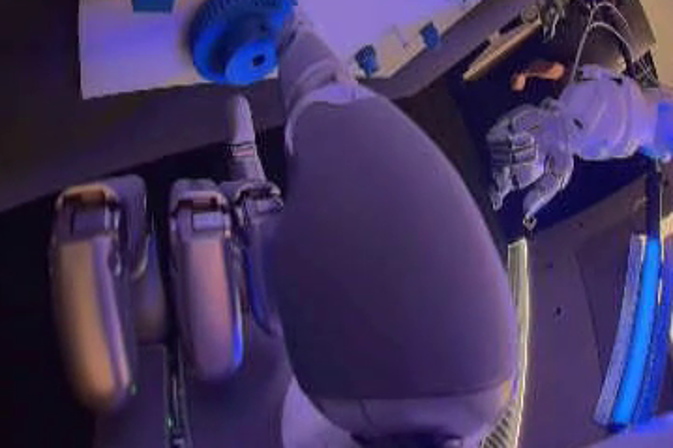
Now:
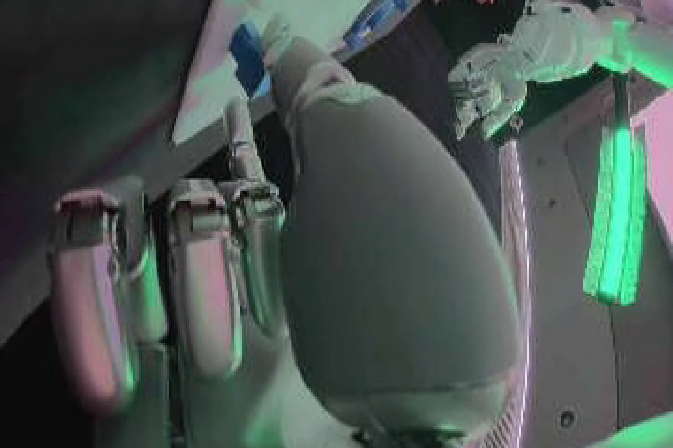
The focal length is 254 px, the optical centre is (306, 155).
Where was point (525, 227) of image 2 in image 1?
[527, 333]
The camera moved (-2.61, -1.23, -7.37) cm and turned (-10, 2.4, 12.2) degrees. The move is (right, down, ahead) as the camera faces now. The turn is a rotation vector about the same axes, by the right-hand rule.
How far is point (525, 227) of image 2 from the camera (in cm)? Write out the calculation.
In image 1: (527, 333)
Lens distortion: too large to triangulate
Estimated depth ~ 134.6 cm
